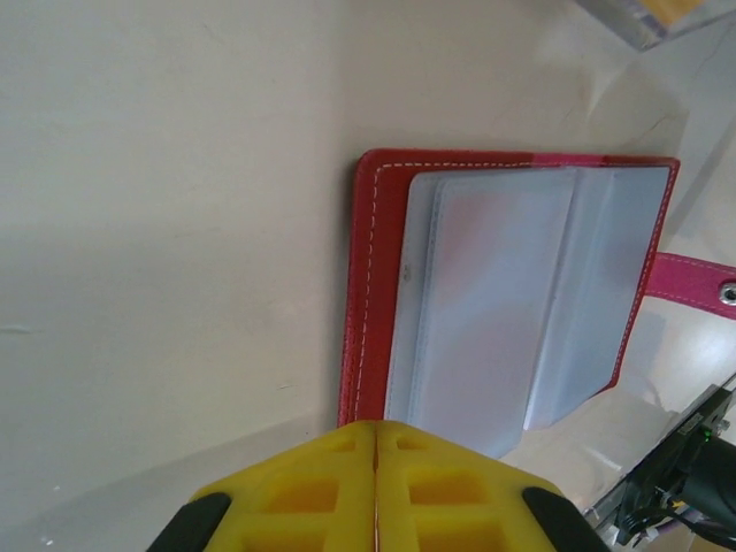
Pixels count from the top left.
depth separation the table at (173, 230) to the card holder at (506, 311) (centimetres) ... 5.4
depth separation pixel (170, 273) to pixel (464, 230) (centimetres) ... 3.1
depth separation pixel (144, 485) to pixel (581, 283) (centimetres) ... 6.6
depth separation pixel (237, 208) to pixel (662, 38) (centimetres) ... 7.1
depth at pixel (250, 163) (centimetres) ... 7.8
